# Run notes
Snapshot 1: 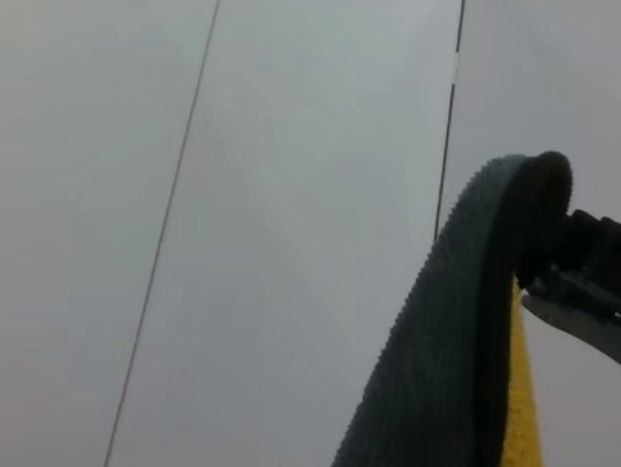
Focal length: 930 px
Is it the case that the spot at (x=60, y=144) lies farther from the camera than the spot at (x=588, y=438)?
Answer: No
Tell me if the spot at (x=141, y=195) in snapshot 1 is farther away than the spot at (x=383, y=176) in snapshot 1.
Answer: No
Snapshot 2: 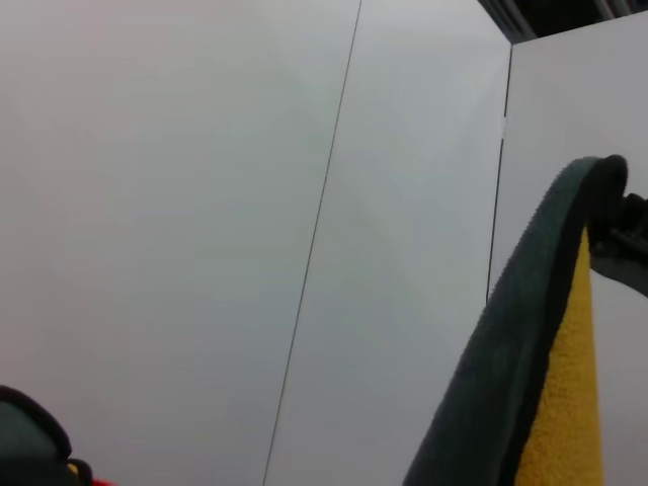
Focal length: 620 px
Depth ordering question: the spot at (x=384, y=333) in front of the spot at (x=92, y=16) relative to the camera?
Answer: No
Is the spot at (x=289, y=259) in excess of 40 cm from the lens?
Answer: Yes
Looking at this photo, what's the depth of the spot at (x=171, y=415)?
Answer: About 51.2 cm
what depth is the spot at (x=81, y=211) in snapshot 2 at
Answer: About 47.6 cm
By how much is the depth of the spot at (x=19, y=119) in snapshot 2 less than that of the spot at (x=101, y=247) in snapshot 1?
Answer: 15.9 cm
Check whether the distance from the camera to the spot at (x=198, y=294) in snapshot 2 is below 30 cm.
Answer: No
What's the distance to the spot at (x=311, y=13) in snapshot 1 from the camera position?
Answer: About 88.1 cm
